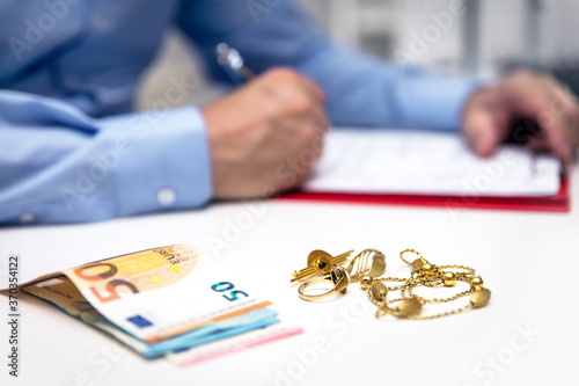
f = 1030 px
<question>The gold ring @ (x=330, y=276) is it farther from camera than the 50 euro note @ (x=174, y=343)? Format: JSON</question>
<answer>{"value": true}</answer>
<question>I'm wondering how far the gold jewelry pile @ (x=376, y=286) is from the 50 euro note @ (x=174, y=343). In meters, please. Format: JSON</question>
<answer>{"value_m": 0.097}</answer>
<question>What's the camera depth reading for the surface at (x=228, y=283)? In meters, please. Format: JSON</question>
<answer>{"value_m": 0.459}</answer>
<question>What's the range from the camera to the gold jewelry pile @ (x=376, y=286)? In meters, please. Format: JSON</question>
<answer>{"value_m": 0.455}</answer>
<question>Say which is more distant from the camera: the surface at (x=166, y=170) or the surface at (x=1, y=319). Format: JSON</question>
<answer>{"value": "surface at (x=166, y=170)"}</answer>
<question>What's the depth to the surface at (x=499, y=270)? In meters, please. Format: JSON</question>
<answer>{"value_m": 0.486}</answer>
